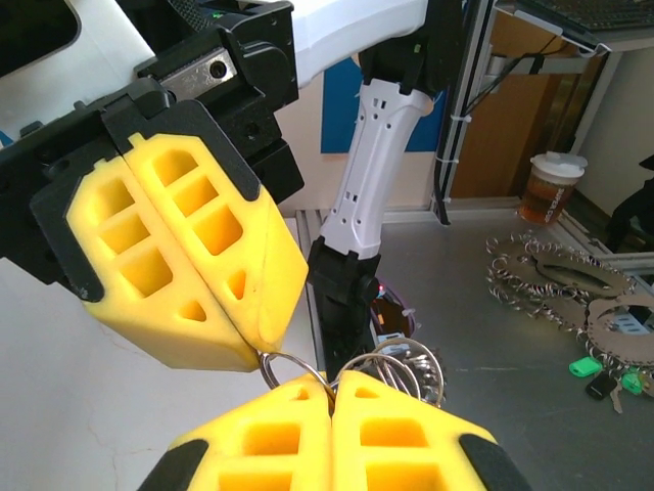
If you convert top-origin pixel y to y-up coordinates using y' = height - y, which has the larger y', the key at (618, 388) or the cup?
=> the cup
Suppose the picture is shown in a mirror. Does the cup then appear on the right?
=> no
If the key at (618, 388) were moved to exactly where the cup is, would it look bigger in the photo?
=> no
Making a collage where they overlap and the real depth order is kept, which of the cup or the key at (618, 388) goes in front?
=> the key
